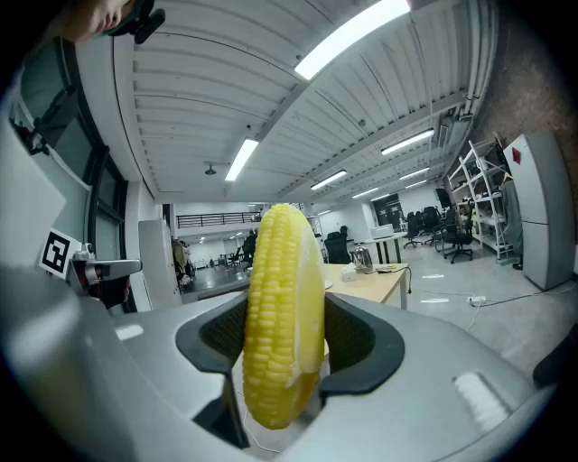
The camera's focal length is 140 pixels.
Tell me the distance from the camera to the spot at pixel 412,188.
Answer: 413 cm
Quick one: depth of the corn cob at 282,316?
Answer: 6 cm
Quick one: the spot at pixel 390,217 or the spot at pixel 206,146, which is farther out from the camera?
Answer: The spot at pixel 390,217
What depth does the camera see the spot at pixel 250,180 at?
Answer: 341 cm
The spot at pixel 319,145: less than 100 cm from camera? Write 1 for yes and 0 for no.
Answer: 0
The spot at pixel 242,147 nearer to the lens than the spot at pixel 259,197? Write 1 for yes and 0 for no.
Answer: 1
